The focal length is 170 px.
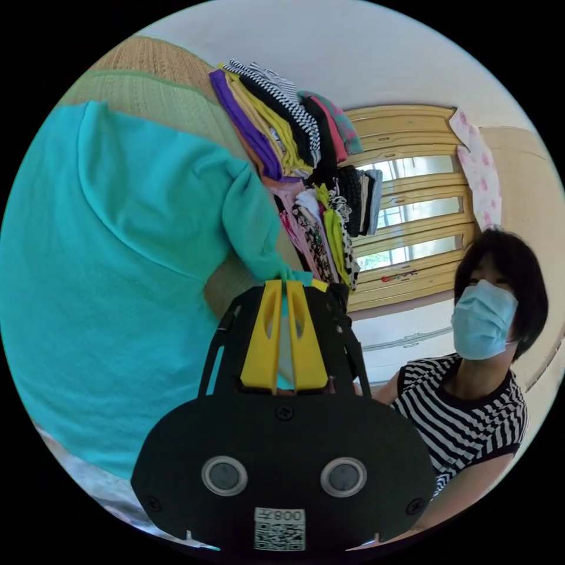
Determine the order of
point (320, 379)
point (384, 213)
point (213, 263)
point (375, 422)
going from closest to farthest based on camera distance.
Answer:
point (375, 422), point (320, 379), point (213, 263), point (384, 213)

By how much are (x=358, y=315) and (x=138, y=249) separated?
8.663 feet

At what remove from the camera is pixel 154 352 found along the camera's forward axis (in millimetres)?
134

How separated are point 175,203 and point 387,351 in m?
3.488

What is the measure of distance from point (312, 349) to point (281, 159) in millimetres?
542

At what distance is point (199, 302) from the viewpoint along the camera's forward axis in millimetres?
199

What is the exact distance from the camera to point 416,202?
1.342 metres

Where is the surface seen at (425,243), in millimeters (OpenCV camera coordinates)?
(1756, -557, 1574)

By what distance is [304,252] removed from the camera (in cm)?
71.5

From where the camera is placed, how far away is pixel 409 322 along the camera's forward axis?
2174 mm

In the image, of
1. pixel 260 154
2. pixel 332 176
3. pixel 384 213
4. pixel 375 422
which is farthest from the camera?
pixel 384 213

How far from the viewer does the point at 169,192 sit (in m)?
0.175

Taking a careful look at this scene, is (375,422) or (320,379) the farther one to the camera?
(320,379)

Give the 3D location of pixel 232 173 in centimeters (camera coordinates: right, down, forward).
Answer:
(-11.2, -24.9, 29.8)

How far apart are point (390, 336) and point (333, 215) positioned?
106.20 inches

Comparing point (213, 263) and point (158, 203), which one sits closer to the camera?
point (158, 203)

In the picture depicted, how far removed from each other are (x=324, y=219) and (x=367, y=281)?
1746mm

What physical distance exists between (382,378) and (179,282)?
4547mm

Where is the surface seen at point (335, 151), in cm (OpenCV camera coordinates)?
(37.9, -100.8, 93.7)

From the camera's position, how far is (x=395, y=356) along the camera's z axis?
106.92 inches

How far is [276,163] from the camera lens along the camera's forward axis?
1.376 ft

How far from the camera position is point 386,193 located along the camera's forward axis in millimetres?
1391
